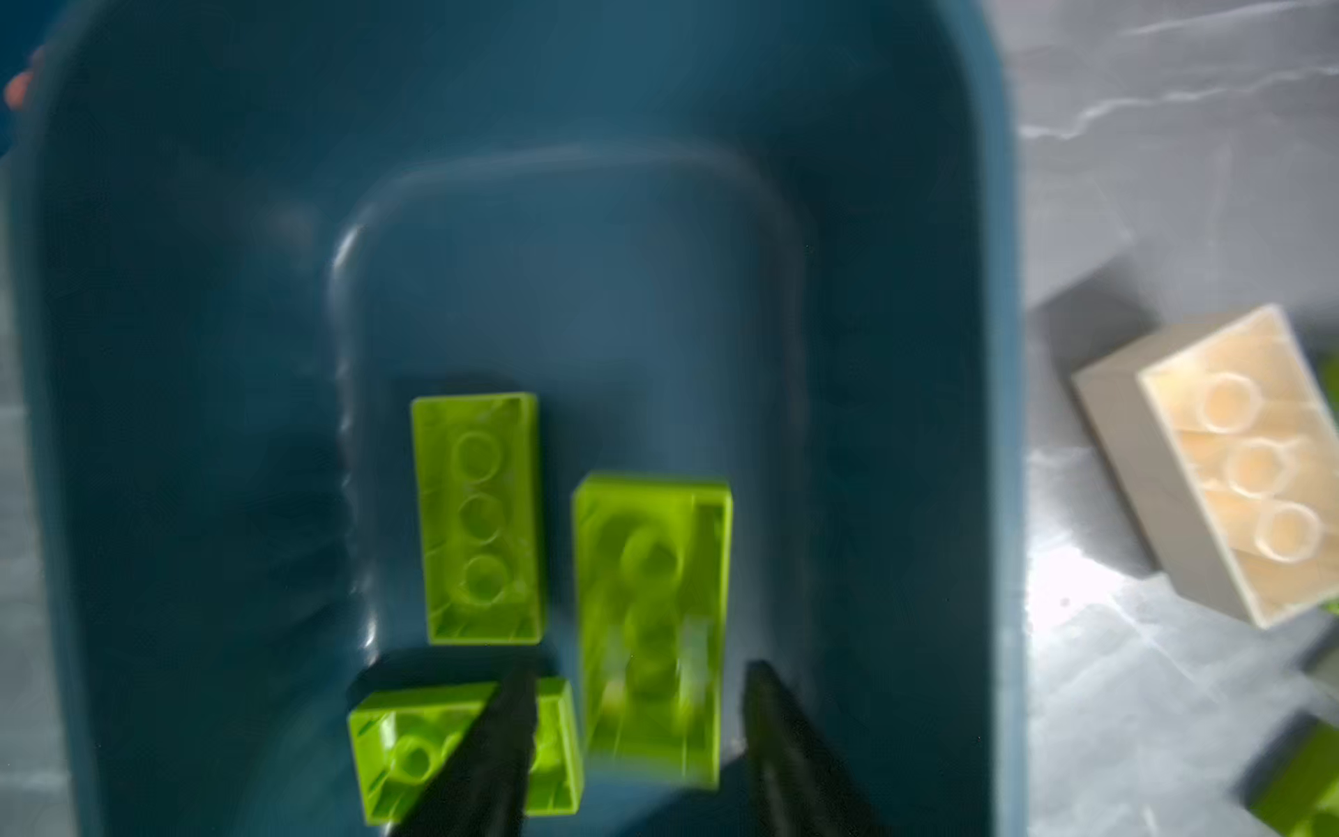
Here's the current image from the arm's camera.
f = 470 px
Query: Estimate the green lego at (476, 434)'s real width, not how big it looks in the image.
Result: about 3.4 centimetres
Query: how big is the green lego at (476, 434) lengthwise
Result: about 6.6 centimetres
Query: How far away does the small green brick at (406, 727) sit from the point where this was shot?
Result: about 13.7 centimetres
